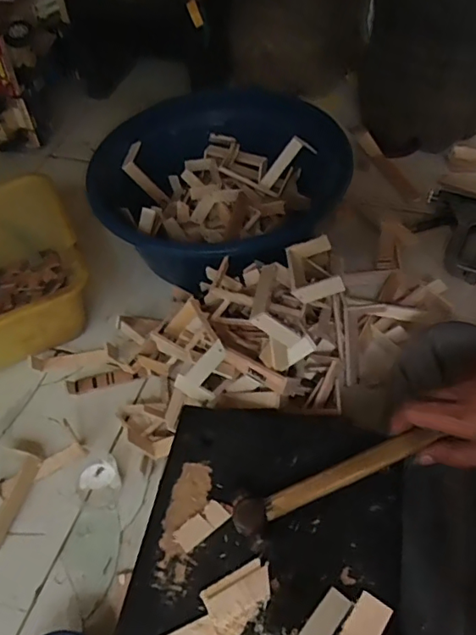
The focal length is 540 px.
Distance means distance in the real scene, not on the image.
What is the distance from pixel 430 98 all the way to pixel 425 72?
0.056 metres

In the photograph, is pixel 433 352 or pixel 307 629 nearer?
pixel 307 629

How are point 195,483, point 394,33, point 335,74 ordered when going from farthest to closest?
point 335,74
point 394,33
point 195,483

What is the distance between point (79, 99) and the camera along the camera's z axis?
1.024m

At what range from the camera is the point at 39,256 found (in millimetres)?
804

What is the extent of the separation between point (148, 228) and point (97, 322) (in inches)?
5.86

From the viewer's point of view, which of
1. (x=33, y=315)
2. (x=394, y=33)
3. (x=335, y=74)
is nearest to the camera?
(x=33, y=315)

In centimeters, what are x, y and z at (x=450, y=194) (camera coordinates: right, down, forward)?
(32.3, -18.7, 82.7)

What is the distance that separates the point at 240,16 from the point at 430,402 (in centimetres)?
77.7

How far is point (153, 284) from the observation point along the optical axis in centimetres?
76.8

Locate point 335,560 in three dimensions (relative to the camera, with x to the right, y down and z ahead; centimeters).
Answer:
(7.6, 18.9, 41.8)

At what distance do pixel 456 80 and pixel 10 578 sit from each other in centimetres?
88.0

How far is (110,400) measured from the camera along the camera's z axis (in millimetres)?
665

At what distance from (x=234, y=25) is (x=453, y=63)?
1.238 feet

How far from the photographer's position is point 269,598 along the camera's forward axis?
400 millimetres

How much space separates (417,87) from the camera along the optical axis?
835 millimetres

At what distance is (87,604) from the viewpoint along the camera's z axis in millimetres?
526

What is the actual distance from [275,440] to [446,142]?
2.301 feet

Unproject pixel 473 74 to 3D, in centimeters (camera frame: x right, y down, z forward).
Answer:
(35.0, -36.3, 81.2)

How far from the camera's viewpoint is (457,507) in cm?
48.0

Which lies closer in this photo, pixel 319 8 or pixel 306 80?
pixel 319 8

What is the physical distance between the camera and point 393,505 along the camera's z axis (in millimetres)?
437

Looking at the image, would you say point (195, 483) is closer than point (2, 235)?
Yes
